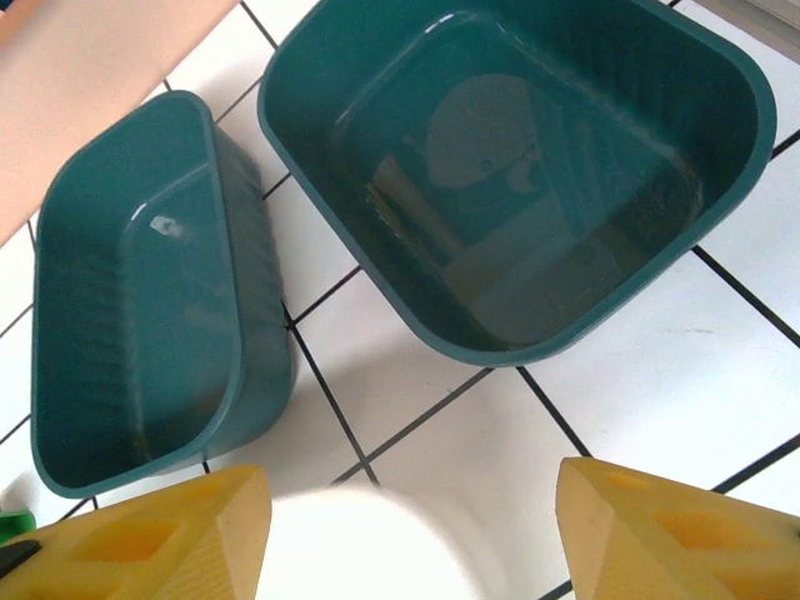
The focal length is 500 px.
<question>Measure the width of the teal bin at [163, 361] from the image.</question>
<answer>I'd estimate 16.6 cm.</answer>
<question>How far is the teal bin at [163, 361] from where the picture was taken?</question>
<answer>About 35.3 cm.</answer>
